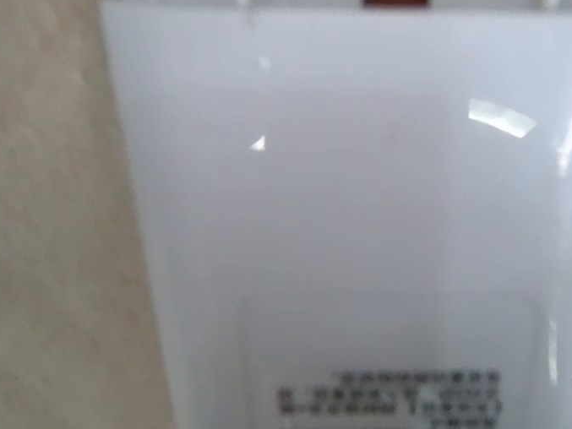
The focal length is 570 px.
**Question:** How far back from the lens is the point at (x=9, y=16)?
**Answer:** about 6.9 centimetres

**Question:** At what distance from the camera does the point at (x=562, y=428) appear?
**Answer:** about 6.5 centimetres

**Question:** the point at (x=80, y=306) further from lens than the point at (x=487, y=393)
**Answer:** yes

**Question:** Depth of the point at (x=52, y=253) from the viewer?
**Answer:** about 8.3 centimetres

